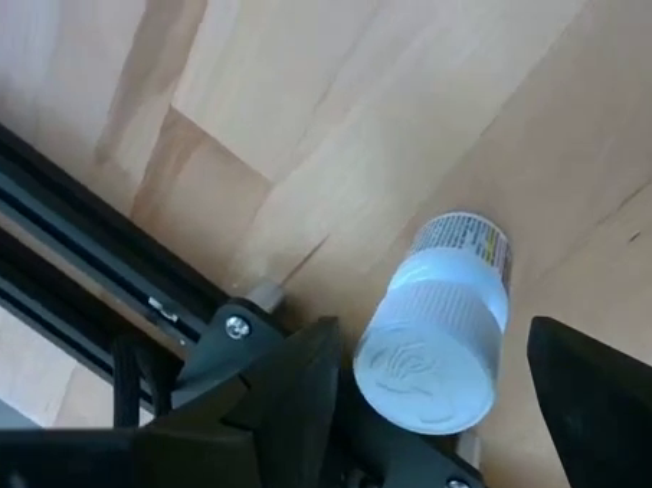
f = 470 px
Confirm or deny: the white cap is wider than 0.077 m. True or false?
false

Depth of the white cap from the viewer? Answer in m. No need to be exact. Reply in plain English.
I'd say 0.10 m.

